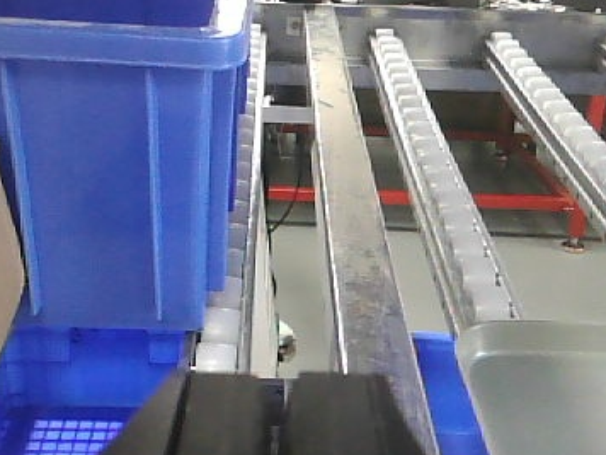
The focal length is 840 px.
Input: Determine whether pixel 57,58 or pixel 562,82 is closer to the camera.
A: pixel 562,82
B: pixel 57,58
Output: B: pixel 57,58
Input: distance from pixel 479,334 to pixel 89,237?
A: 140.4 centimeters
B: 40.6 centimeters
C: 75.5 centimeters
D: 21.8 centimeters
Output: D: 21.8 centimeters
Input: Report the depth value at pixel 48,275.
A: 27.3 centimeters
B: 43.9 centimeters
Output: B: 43.9 centimeters
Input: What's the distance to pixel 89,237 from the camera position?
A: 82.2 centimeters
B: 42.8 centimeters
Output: B: 42.8 centimeters
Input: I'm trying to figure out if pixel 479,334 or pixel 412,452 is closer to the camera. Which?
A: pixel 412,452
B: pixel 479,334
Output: A: pixel 412,452
